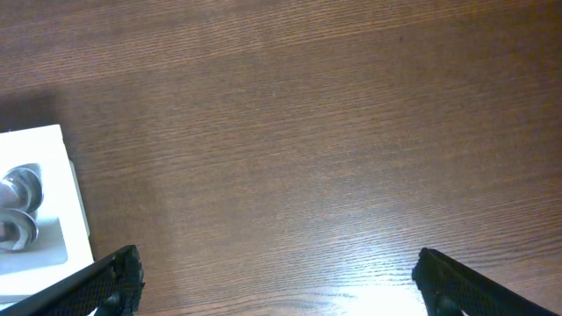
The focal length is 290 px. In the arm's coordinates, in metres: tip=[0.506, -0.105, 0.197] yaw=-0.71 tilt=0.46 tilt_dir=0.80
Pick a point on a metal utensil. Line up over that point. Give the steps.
Metal utensil: pixel (18, 225)
Going straight down, the gripper lands at: (273, 196)
Gap right in the picture ≈ -0.224 m
Gap up in the picture ≈ -0.022 m
Picture right, in the arm's axes = (cos(yaw), sin(yaw)) = (cos(-0.71), sin(-0.71)) = (0.758, -0.652)
Picture up, in the arm's axes = (-sin(yaw), cos(yaw)) = (0.652, 0.758)
Move = gap right × picture right + gap up × picture up = -0.224 × (0.758, -0.652) + (-0.022) × (0.652, 0.758) = (-0.184, 0.129) m
New position = tip + move = (0.506, -0.105) + (-0.184, 0.129) = (0.322, 0.024) m
Distance to move = √((-0.184)² + 0.129²) = 0.225 m
Lined up already (within 0.02 m)? 0.225 ≥ 0.02, so no
